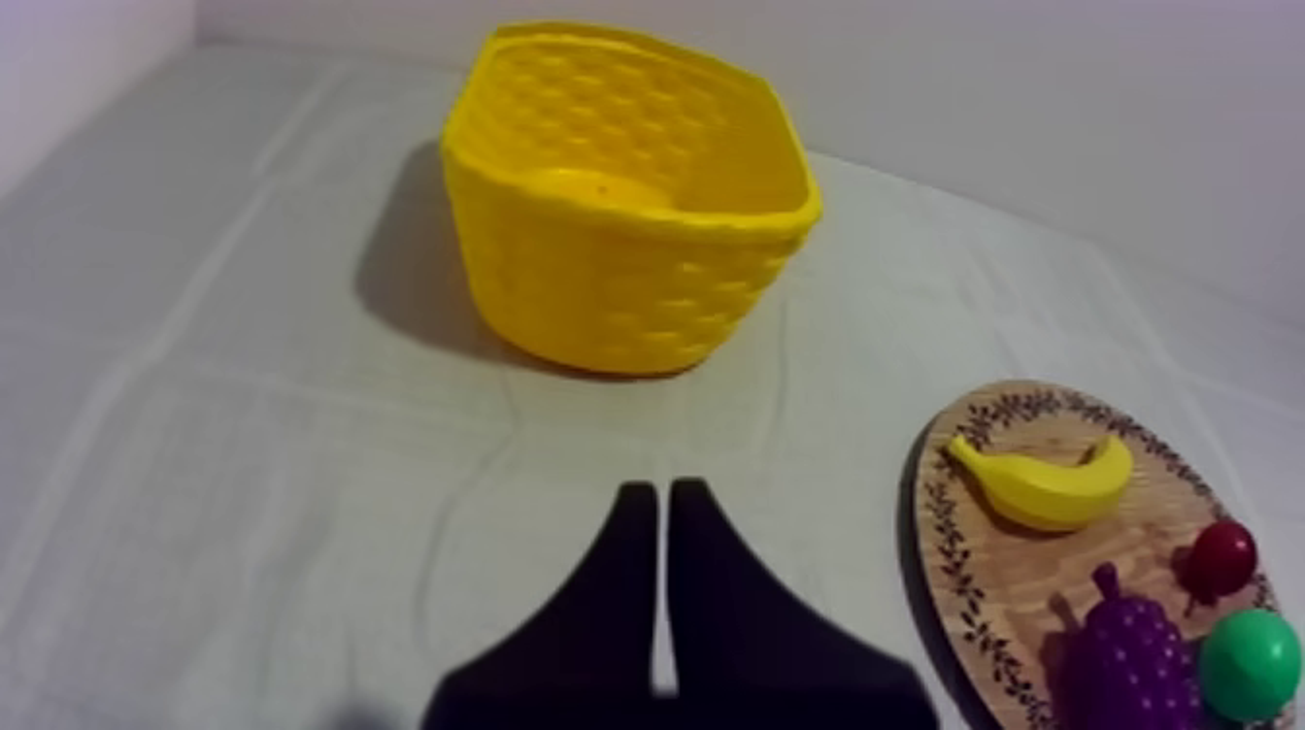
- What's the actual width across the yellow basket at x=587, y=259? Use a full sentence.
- For the yellow basket at x=587, y=259, the width is 6.9 inches.
